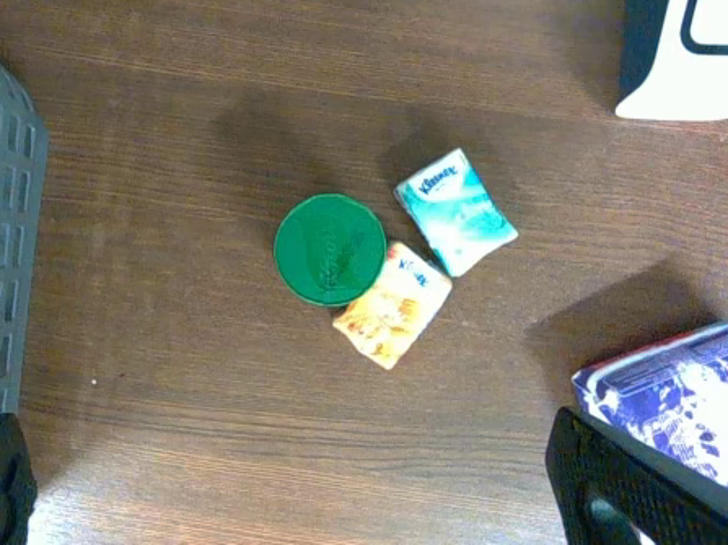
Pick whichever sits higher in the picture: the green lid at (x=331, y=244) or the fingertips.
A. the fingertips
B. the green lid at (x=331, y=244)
B
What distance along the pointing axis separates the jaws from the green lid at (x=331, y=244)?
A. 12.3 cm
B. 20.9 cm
B
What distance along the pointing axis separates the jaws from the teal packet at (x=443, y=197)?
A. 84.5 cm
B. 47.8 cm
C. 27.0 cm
C
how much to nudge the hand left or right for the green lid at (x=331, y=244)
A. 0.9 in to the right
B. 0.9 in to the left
A
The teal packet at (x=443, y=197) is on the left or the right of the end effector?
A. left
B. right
B
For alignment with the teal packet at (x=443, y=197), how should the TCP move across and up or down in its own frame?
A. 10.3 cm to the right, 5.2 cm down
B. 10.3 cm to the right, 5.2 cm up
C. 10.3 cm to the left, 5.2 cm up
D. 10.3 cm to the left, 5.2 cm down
A
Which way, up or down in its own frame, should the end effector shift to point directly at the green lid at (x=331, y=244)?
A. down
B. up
A
